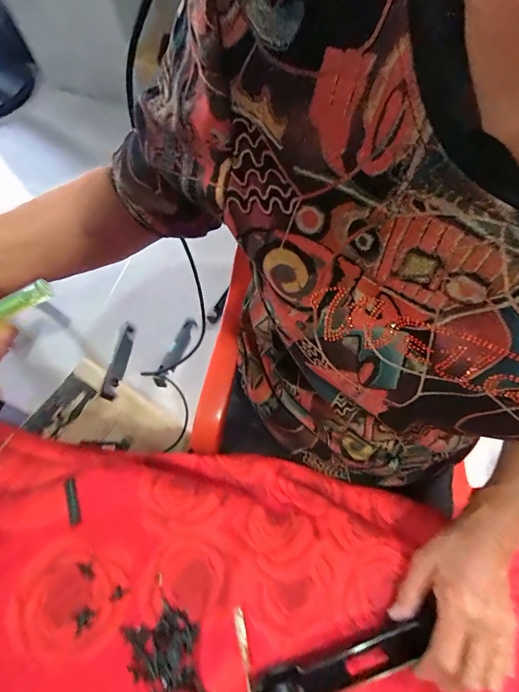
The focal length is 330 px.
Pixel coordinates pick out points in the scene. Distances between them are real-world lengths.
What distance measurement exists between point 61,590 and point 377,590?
0.978 feet

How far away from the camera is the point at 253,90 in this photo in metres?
0.17

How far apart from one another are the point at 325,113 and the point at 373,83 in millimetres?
25

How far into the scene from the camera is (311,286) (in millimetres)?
218

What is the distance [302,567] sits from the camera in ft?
1.05

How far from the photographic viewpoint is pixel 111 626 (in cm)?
30.4

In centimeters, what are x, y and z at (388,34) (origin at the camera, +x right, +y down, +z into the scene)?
(5.2, -12.4, 13.4)

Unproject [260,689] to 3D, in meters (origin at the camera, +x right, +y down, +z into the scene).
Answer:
(0.001, 0.278, 0.271)

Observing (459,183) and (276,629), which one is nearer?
(459,183)

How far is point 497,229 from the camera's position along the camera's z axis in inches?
5.76

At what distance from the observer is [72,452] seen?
36.4 cm

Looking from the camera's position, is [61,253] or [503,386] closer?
[503,386]

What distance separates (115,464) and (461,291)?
1.184 feet

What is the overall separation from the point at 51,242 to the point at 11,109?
176.0 centimetres

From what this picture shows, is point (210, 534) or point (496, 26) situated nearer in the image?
point (496, 26)

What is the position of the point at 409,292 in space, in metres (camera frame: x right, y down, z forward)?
(0.083, -0.029, 0.184)

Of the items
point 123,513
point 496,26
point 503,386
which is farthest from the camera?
point 123,513

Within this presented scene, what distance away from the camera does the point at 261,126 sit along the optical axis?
0.18 m

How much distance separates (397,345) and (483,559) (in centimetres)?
21.7

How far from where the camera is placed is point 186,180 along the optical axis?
0.24 m

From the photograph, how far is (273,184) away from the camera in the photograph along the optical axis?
7.66 inches

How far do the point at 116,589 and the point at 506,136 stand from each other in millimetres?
429

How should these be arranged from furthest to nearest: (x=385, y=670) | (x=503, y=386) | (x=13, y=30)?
(x=13, y=30) → (x=385, y=670) → (x=503, y=386)
